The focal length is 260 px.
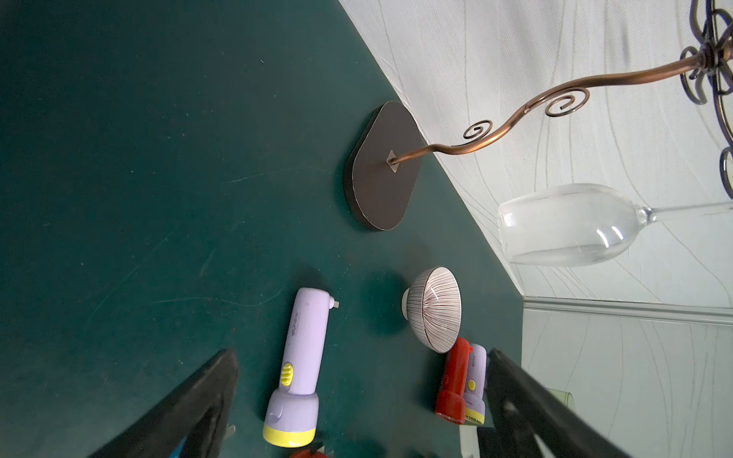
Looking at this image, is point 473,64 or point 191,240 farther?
point 473,64

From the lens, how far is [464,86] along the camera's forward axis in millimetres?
420

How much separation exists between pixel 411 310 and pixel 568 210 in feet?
0.695

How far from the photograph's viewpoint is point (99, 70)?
18.6 centimetres

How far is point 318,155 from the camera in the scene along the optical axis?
316 mm

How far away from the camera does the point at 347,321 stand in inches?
12.47

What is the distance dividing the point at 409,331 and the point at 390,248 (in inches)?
4.94

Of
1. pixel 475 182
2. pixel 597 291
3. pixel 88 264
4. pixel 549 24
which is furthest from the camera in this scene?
pixel 597 291

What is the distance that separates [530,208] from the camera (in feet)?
0.772

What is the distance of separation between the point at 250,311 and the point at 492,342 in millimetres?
599

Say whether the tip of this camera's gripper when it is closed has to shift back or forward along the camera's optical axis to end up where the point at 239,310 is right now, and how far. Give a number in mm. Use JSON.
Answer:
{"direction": "forward", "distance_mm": 137}

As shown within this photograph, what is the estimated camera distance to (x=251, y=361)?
0.234 metres

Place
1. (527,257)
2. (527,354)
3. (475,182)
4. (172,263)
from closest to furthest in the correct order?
(172,263)
(527,257)
(475,182)
(527,354)

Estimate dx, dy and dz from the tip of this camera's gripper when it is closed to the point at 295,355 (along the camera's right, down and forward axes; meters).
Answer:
(-0.061, 0.064, 0.138)

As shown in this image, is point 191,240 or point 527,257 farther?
point 527,257

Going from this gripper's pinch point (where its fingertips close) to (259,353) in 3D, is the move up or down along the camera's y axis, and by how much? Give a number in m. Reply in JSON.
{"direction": "down", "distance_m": 0.065}

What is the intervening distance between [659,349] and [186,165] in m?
1.036

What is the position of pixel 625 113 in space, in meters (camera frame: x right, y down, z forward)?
(0.378, -0.144, 0.368)

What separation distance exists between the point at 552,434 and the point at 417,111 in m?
0.485

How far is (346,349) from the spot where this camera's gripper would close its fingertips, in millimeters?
236

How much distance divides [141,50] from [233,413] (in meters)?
0.290

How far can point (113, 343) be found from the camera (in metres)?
0.174

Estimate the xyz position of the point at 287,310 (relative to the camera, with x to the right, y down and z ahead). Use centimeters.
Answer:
(-7.7, 8.6, 26.4)

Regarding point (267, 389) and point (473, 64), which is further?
point (473, 64)

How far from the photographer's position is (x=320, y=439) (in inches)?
10.69

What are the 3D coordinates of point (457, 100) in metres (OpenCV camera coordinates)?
(0.164, -0.194, 0.441)

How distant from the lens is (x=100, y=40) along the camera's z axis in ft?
0.618
